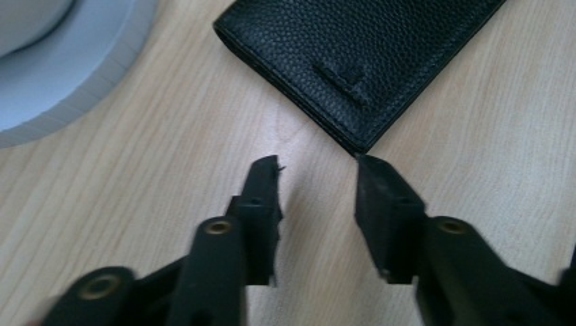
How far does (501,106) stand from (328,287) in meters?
0.112

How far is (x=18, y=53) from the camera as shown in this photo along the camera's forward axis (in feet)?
0.477

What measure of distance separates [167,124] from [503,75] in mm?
161

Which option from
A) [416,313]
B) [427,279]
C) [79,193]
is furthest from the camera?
[79,193]

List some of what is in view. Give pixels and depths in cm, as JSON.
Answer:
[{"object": "flat black pebbled-leather wallet", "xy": [360, 55], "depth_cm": 12.8}]

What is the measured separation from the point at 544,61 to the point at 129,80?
20.1cm

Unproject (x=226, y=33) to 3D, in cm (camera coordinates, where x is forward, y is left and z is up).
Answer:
(13.4, 2.8, 5.9)

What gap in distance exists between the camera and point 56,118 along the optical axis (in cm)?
14.4

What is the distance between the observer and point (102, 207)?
0.140 m

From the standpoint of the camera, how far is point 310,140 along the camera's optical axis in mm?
138

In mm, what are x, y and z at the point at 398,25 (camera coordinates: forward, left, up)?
(130, -50, 61)

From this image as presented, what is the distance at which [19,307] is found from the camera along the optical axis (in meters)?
0.134

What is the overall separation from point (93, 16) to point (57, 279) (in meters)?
0.128

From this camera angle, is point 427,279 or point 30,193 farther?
point 30,193

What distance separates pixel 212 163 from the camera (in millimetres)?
140

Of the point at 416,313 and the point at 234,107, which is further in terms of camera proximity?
the point at 234,107

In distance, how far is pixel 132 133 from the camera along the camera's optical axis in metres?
0.146

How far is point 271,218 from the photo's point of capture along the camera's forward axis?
76 millimetres
